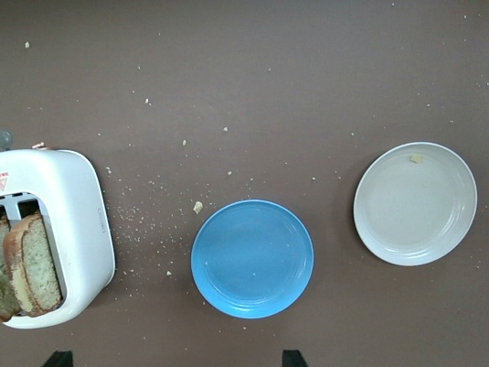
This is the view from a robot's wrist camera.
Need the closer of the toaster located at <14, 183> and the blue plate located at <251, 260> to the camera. I'd say the toaster.
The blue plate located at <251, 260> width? The blue plate located at <251, 260>: about 19.9 centimeters.
